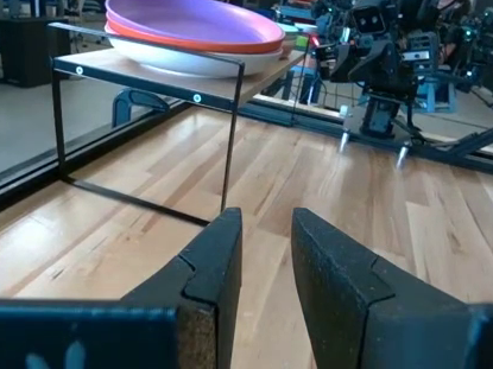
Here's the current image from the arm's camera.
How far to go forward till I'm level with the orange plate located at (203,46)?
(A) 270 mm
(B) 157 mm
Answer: (A)
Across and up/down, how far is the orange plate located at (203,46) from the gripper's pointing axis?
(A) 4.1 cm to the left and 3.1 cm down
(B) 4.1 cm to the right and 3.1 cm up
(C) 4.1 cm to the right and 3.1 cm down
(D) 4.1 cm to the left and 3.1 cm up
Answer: (D)
